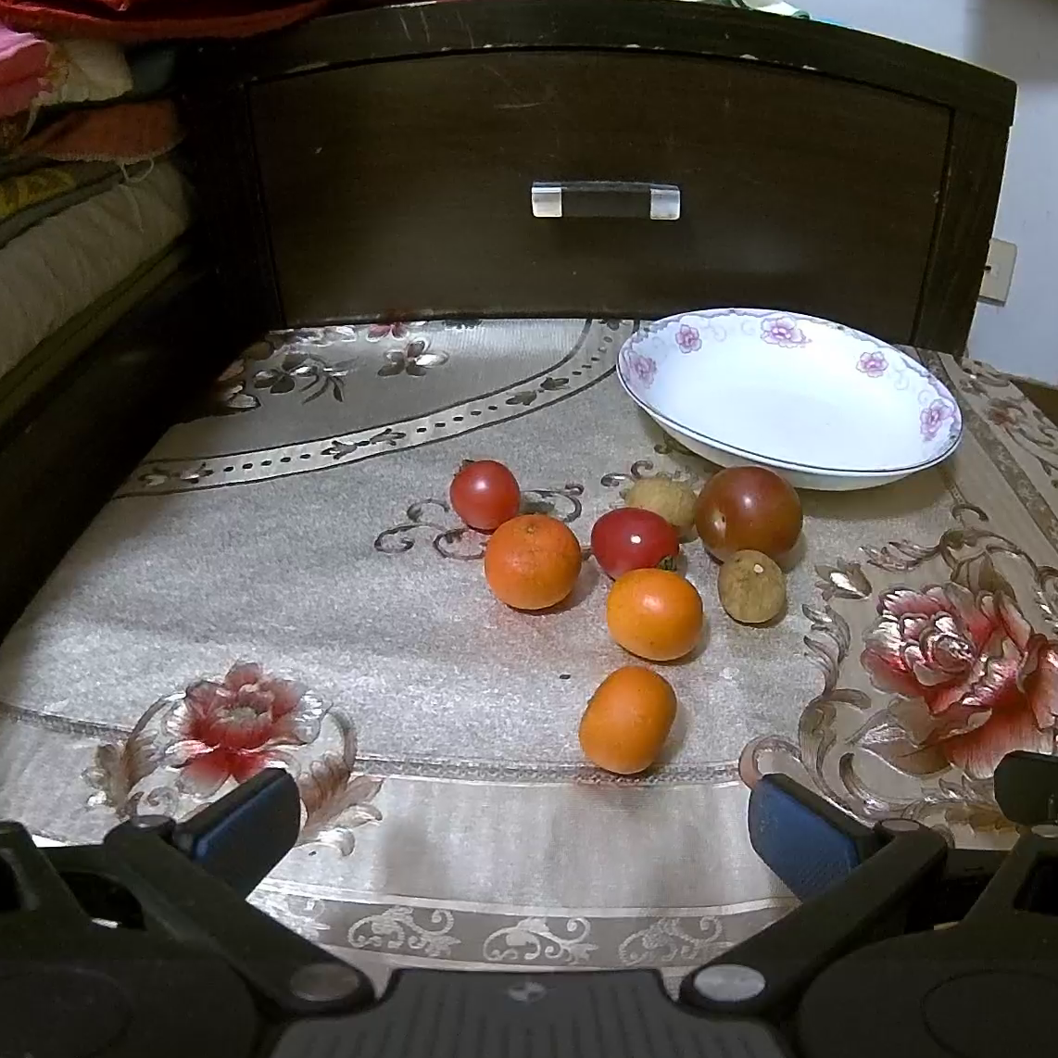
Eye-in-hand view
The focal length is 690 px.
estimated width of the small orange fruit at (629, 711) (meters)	0.024
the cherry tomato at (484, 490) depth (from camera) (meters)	0.272
